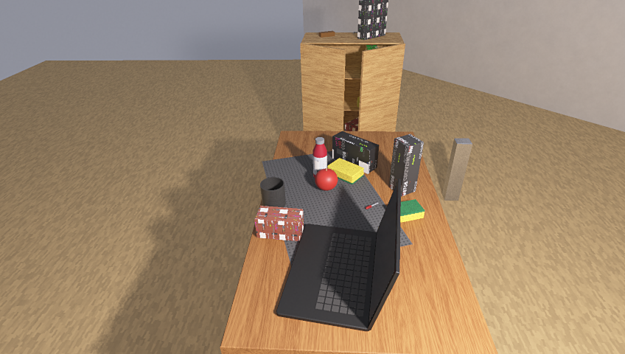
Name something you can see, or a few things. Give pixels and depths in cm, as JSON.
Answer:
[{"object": "mug", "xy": [273, 195], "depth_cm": 114.6}, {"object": "laptop", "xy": [344, 272], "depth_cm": 94.4}, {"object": "box", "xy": [405, 163], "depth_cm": 115.5}, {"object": "sponge", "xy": [346, 170], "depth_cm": 130.3}]

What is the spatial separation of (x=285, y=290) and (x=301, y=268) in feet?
0.26

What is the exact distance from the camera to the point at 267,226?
3.429 ft

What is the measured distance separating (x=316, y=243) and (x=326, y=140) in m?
0.64

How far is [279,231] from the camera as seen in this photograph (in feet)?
3.45

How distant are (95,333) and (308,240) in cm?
135.0

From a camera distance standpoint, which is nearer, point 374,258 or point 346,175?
point 374,258

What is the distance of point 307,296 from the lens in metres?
0.89

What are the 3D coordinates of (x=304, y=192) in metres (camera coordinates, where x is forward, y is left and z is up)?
(1.258, 0.027, -0.054)

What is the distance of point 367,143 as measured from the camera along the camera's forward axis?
1.34 meters

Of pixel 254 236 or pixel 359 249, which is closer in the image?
pixel 359 249

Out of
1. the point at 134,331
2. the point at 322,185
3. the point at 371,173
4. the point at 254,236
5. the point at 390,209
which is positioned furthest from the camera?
the point at 134,331

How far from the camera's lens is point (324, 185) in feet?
4.02

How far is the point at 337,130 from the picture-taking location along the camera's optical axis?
226.3 cm

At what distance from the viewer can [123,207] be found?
2540 mm

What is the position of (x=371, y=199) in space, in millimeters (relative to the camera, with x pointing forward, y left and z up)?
(1220, -197, -75)

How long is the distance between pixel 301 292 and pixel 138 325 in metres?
1.27

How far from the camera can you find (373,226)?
43.58 inches
